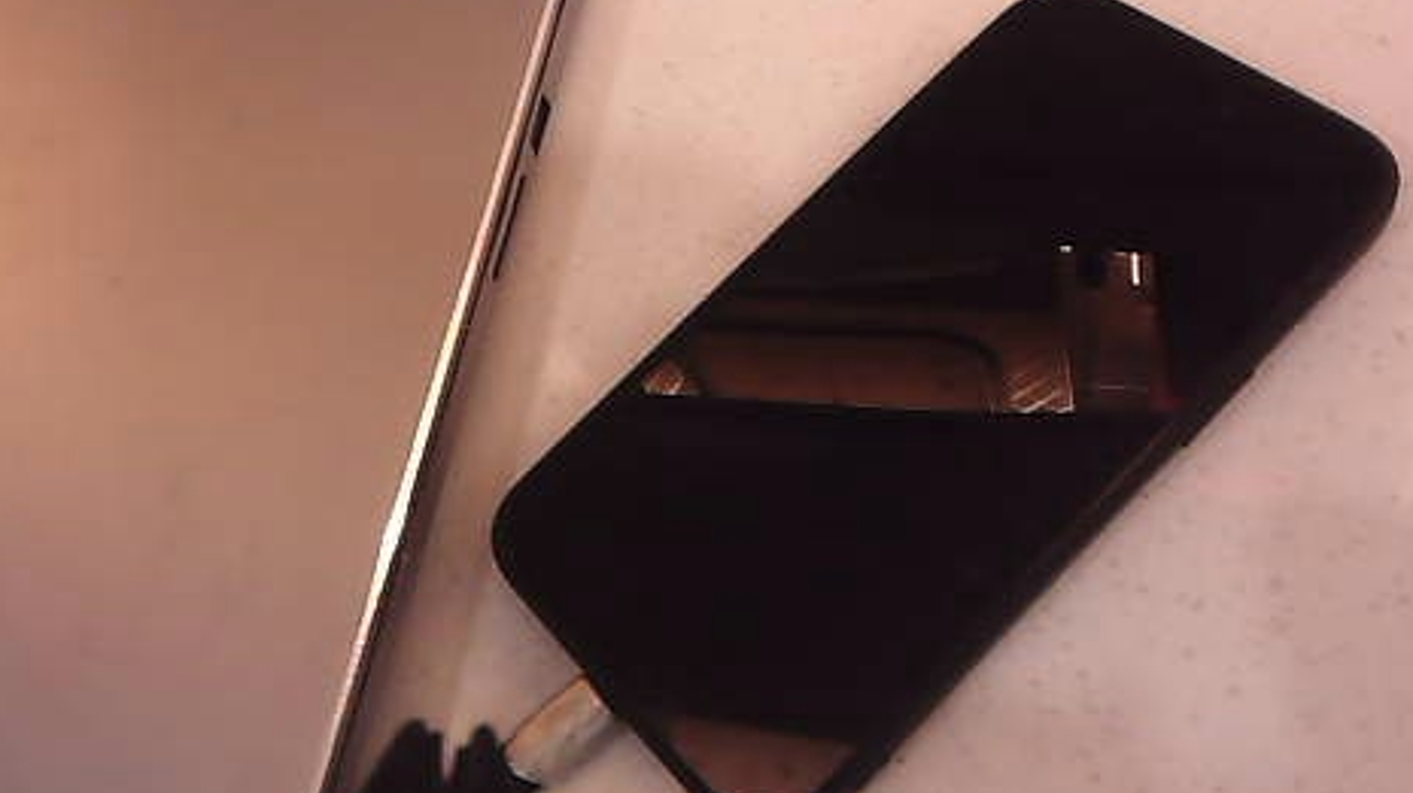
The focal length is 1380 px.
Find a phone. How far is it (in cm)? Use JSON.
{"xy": [864, 451], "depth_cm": 24.3}
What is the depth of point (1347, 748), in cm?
20.8
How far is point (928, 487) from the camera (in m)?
0.236
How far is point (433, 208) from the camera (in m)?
0.285
